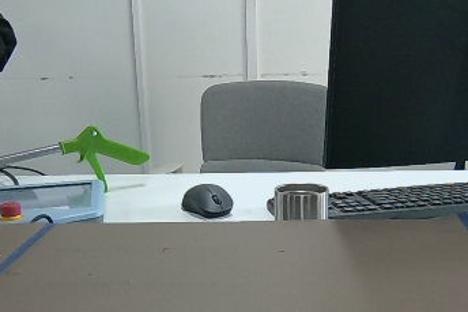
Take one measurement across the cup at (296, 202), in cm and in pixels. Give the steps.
True size ≈ 5.5 cm
Edges: (274, 202), (327, 202)
Apparent size = 327 - 274 = 53 px
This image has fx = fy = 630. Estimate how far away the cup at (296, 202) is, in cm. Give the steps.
Distance = focal length * true size / apparent size = 630 * 5.5 / 53 = 65.4 cm
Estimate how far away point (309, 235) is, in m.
0.576
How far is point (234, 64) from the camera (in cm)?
240.9
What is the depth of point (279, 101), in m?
1.911
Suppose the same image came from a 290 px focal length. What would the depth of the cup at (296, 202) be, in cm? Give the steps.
Distance = focal length * true size / apparent size = 290 * 5.5 / 53 = 30.1 cm
